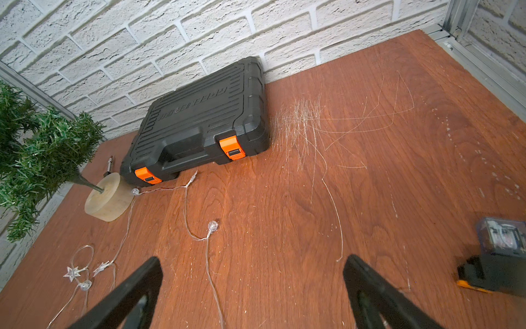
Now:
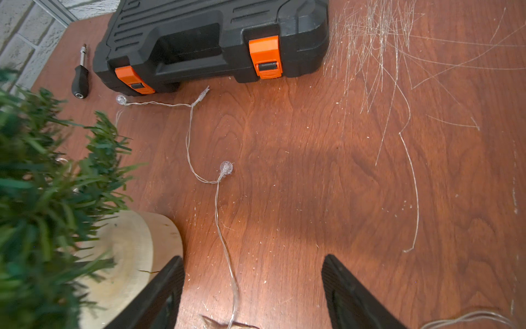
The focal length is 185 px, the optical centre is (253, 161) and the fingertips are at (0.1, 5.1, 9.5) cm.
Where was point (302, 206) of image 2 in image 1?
[267, 243]
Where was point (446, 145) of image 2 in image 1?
[350, 181]
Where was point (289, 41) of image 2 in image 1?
[242, 137]
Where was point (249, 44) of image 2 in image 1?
[219, 142]
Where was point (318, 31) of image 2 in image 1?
[257, 129]
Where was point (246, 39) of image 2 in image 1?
[217, 140]
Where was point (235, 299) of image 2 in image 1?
out of view
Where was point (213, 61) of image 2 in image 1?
[199, 155]
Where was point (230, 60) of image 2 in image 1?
[210, 153]
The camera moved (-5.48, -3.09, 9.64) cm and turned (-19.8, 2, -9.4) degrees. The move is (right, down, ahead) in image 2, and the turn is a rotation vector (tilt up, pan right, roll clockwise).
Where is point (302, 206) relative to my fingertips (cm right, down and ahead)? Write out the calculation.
In image 1: (267, 243)
Lens distortion: small
Corrected for the turn = (267, 243) rotated by (19.8, -2, 9.4) degrees = (252, 175)
Parallax in x = 252 - 302 = -50 px
Pixels from centre = 252 - 253 = -1 px
Depth = (focal length · move right - pixels from centre · move ahead) / parallax = (185 · (-5.48) - (-1) · 9.64) / (-50) = (-1013.8 - (-9.64)) / (-50) = -1004.16 / (-50) = 20.1 cm
Right of the camera ≈ 5.3 cm
Down from the camera ≈ 4.5 cm
Offset = (right, down, depth) - fingertips = (5.3, 4.5, 20.1) - (0.1, 5.1, 9.5) = (5.2, -0.6, 10.6) cm
Would the fingertips close on that exact spot? no
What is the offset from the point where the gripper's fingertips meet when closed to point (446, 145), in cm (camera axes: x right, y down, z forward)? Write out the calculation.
In image 1: (350, 181)
Lens distortion: small
Corrected for the turn = (350, 181) rotated by (19.8, -2, 9.4) degrees = (343, 132)
Parallax in x = 343 - 446 = -103 px
Pixels from centre = 343 - 253 = 90 px
Depth = (focal length · move right - pixels from centre · move ahead) / parallax = (185 · (-5.48) - 90 · 9.64) / (-103) = (-1013.8 - 867.6) / (-103) = -1881.4 / (-103) = 18.3 cm
Right of the camera = (x - centre x) · depth / focal length = (446 - 253) · 18.3 / 185 = 19.1 cm
Down from the camera = (y - centre y) · depth / focal length = (145 - 161) · 18.3 / 185 = -1.6 cm
Offset = (right, down, depth) - fingertips = (19.1, -1.6, 18.3) - (0.1, 5.1, 9.5) = (19.0, -6.7, 8.8) cm
Would the fingertips close on that exact spot? no
